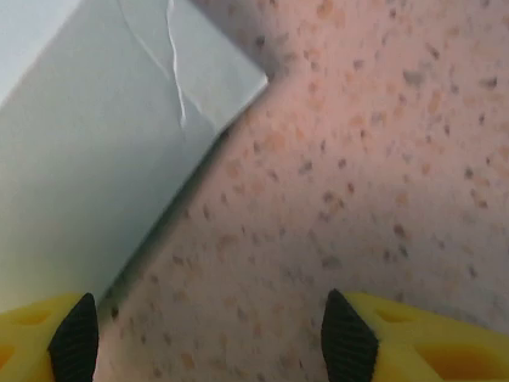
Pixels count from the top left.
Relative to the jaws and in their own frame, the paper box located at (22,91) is 3.2 centimeters left, 4.4 centimeters up and 0.6 centimeters forward.
